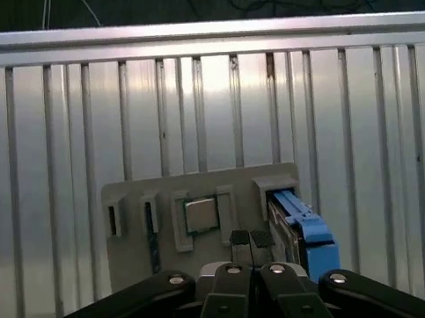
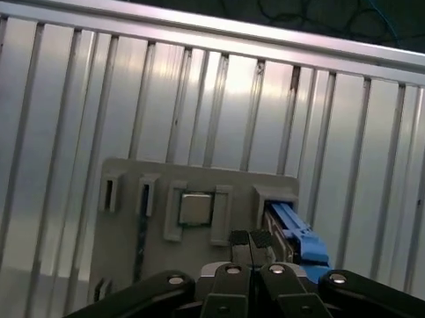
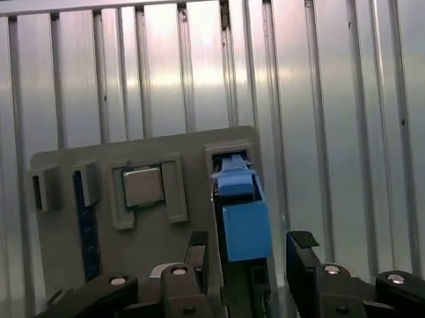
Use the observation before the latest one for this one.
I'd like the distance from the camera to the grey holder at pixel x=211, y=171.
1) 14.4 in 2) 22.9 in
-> 1
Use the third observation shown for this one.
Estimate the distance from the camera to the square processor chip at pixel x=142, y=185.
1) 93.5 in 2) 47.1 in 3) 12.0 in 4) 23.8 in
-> 3
